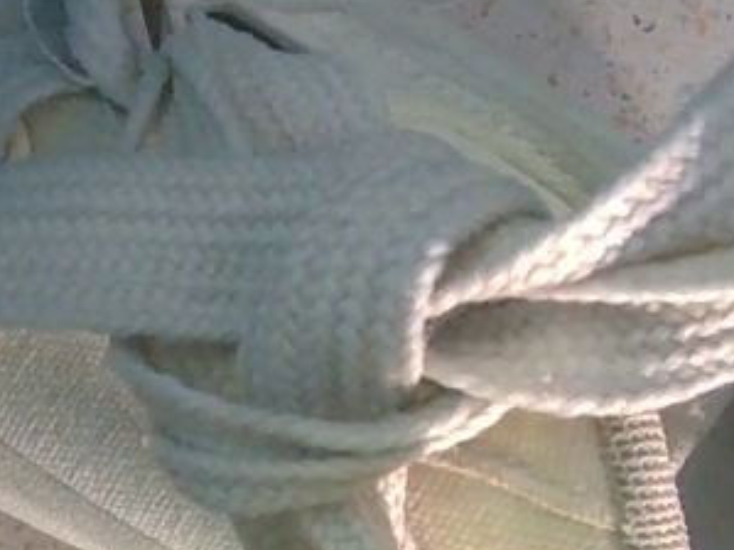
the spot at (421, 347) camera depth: 7cm
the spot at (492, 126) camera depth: 10cm
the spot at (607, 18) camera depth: 19cm
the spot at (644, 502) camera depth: 8cm
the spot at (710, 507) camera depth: 17cm
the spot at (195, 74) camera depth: 10cm
